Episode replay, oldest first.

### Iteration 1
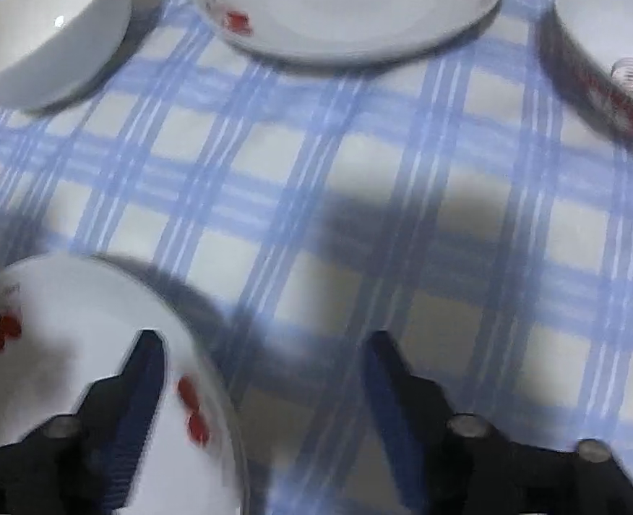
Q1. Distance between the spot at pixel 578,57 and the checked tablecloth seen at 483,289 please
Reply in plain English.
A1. Around 10.6 cm.

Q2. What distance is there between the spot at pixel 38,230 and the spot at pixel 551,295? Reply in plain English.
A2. About 25.3 cm apart.


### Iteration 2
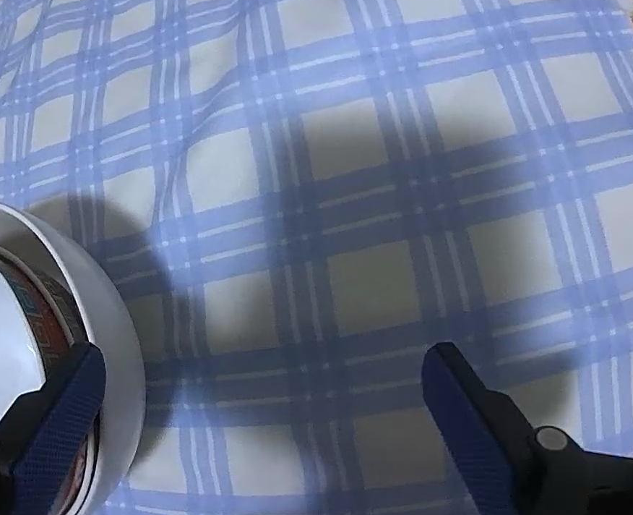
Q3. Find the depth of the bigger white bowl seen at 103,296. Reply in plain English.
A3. I'd estimate 13.2 cm.

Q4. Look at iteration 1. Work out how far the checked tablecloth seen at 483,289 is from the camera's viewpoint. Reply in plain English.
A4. Close to 16.8 cm.

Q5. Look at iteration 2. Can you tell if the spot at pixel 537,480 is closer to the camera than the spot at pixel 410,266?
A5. yes

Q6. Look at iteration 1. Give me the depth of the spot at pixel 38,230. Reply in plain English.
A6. The spot at pixel 38,230 sits about 21.0 cm away.

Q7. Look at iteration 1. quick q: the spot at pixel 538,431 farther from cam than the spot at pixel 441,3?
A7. no

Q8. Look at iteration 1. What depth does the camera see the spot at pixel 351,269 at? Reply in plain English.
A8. Estimated at 17.8 cm.

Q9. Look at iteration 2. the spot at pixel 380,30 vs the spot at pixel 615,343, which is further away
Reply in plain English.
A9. The spot at pixel 380,30, I'd say.

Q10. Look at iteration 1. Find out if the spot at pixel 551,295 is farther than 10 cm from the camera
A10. yes

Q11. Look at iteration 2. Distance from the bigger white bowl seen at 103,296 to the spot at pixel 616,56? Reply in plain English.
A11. They're about 21.8 cm apart.

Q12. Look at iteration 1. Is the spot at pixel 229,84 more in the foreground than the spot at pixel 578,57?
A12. no

